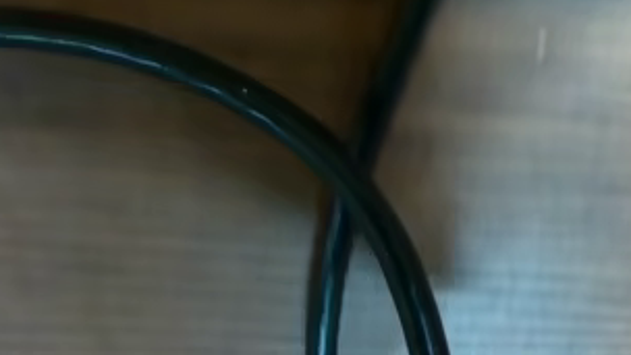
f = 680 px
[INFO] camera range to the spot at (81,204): 108 mm.
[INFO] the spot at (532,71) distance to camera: 91 mm.
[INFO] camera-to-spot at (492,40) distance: 90 mm.
